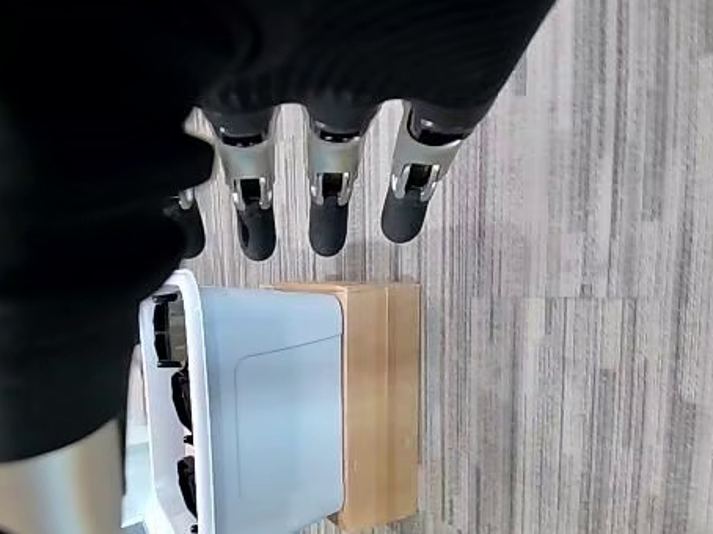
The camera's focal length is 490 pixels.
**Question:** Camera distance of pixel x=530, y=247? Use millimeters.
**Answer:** 712 mm

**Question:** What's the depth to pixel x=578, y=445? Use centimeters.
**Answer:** 66.6 cm

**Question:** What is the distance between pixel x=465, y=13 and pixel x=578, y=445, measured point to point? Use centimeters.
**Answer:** 70.8 cm

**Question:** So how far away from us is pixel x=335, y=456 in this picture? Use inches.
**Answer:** 31.8 in

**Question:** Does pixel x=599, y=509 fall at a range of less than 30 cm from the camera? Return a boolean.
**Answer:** false

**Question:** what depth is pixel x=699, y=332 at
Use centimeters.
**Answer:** 56.5 cm

